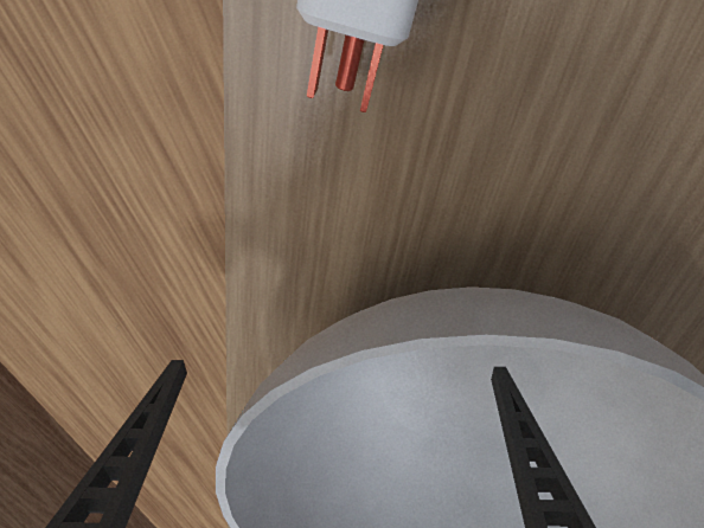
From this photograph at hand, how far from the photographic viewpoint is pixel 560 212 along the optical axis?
14.9 cm

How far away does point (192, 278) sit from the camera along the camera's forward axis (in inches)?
7.13

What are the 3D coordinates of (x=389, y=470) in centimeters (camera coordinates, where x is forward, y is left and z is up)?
(21.5, -1.6, -9.1)

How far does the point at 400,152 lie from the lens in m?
0.14

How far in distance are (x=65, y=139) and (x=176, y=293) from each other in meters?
0.06

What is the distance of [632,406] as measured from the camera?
0.554 ft

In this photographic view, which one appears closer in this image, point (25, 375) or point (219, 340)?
point (219, 340)

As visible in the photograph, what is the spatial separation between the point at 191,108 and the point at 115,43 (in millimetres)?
25

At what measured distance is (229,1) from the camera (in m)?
0.13

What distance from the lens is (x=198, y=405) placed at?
0.734 feet

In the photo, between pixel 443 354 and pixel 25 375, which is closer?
pixel 443 354

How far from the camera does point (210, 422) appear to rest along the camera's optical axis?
230mm

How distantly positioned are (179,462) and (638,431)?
21.0 centimetres

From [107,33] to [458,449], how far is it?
198 mm

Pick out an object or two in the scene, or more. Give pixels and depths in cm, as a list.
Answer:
- charger [358, 18]: 9.7 cm
- bowl [443, 439]: 21.1 cm

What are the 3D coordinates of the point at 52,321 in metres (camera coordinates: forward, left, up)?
(0.203, 0.122, -0.023)

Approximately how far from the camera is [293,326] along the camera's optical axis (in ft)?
0.62

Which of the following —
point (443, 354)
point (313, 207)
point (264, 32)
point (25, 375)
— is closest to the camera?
point (264, 32)
